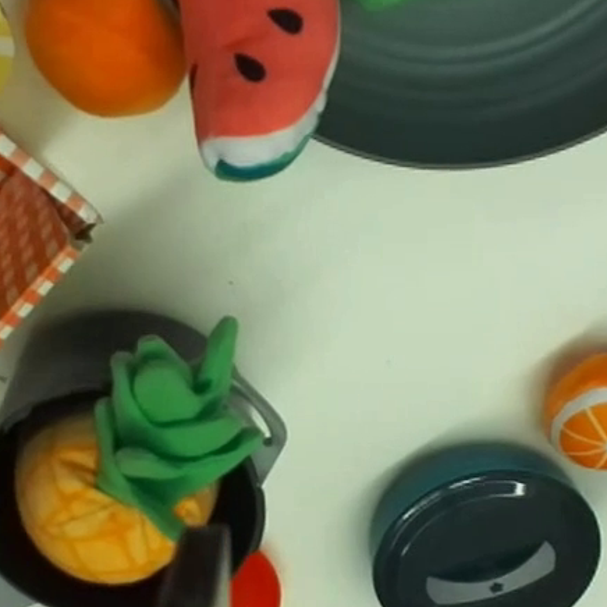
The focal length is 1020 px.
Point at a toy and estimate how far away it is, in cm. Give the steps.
Pixel: (105, 38)
Opposite edges: (43, 75), (163, 4)
Apparent span = √((163 - 43)² + (75 - 4)²) = 139 px
Actual span ≈ 4.8 cm
Distance from the camera = focal length · actual span / apparent span = 1020 · 4.8 / 139 = 35.2 cm
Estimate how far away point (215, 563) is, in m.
0.143
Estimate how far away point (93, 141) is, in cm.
40.3
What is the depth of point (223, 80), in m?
0.318
